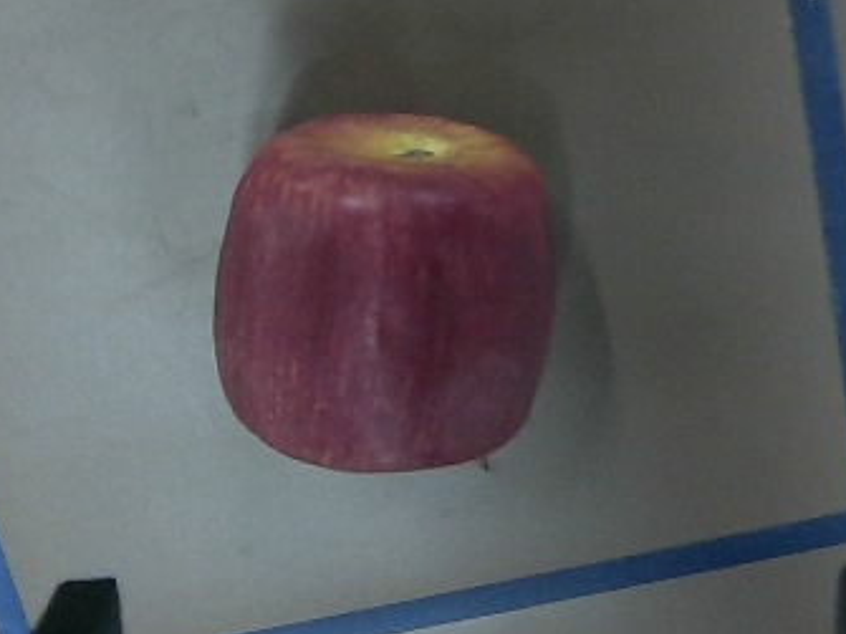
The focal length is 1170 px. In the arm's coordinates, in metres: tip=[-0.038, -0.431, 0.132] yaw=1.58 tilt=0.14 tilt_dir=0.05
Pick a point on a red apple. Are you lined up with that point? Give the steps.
Red apple: pixel (387, 248)
Spot straight below the gripper: (443, 379)
Gap right in the picture ≈ -0.011 m
Gap up in the picture ≈ 0.026 m
Picture right, in the arm's axes = (cos(yaw), sin(yaw)) = (cos(1.58), sin(1.58)) = (-0.009, 1.000)
Picture up, in the arm's axes = (-sin(yaw), cos(yaw)) = (-1.000, -0.009)
Move = gap right · picture right + gap up · picture up = -0.011 · (-0.009, 1.000) + 0.026 · (-1.000, -0.009) = (-0.026, -0.011) m
New position = tip + move = (-0.038, -0.431) + (-0.026, -0.011) = (-0.064, -0.442) m
Distance to move = √((-0.026)² + (-0.011)²) = 0.028 m
Lined up (within 0.02 m)? 0.028 ≥ 0.02, so no
